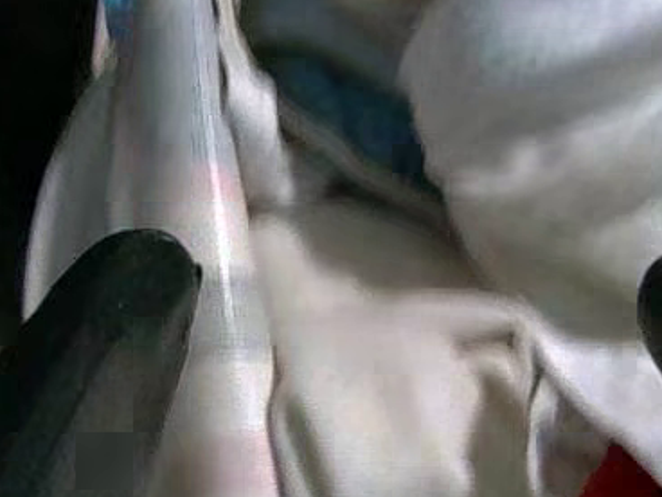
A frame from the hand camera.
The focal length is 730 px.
Comparing the surface at (299, 191) and the surface at (551, 218), the smaller distance from the camera belongs to the surface at (551, 218).
The depth of the surface at (576, 146) is 111 mm.
The direct distance between the surface at (110, 290) and the surface at (619, 346) works out to 95 mm.
Comparing how far the surface at (619, 346) and the surface at (110, 290) are from the camera, the farther is the surface at (619, 346).
The surface at (411, 33) sits 136 mm from the camera.
